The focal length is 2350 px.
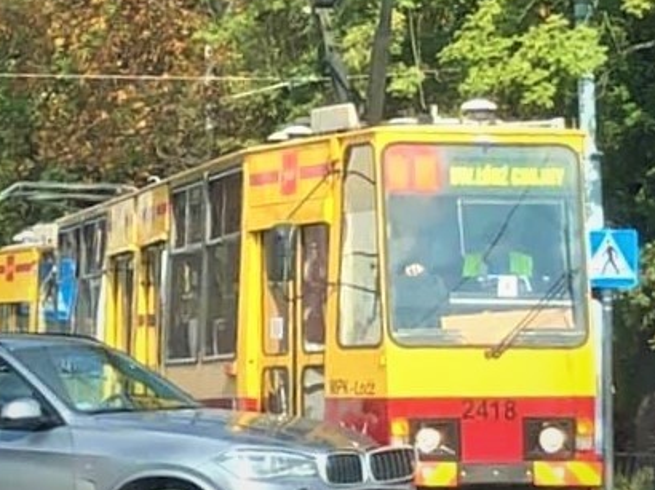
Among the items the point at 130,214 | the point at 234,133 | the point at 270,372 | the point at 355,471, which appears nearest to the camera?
the point at 355,471

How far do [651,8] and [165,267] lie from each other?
8.34 m

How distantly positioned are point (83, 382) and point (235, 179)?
3.93m

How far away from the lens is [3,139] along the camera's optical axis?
1490 inches

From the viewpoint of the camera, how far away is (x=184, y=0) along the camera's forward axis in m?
34.2

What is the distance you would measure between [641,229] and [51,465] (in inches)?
759

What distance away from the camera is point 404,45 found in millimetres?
27845

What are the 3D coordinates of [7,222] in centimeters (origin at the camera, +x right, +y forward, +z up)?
(-525, 3856, 37)

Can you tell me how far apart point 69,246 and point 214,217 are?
7253 millimetres

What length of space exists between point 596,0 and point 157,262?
777cm

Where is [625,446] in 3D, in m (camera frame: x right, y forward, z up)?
(3.83, 30.24, -2.59)

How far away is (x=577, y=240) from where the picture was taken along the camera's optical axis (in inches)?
615

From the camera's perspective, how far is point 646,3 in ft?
84.8

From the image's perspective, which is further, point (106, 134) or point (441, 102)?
point (106, 134)

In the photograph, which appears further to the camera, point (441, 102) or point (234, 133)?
point (234, 133)

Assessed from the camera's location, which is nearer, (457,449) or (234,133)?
(457,449)

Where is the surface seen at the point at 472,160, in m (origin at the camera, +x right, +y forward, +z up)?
(0.96, 15.63, 0.56)

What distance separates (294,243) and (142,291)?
524 centimetres

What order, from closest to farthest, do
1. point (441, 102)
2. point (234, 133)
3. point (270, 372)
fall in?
point (270, 372) → point (441, 102) → point (234, 133)

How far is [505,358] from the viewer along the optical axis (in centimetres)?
1519

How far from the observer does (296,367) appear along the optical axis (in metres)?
16.2

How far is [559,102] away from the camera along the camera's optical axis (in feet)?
86.6

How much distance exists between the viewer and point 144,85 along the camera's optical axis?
1362 inches
